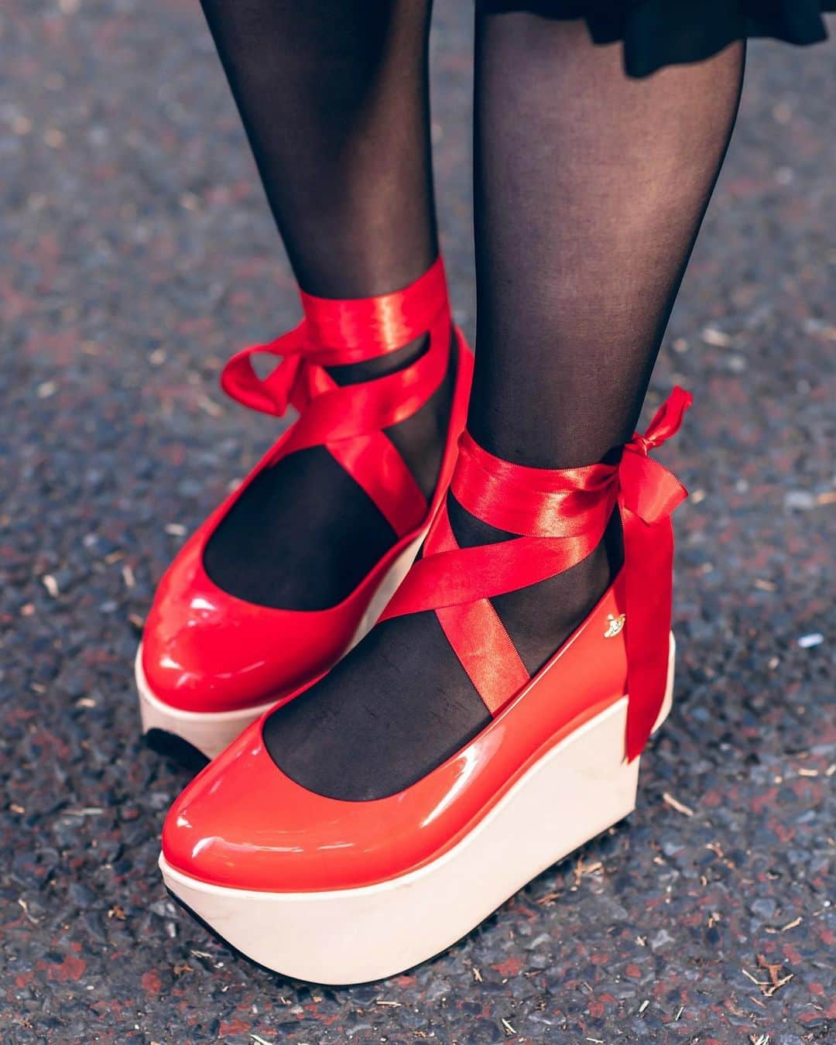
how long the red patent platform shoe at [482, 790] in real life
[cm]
27
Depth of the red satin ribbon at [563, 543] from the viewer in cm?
70
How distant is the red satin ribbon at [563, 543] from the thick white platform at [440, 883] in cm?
14
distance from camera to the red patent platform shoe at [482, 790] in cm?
71
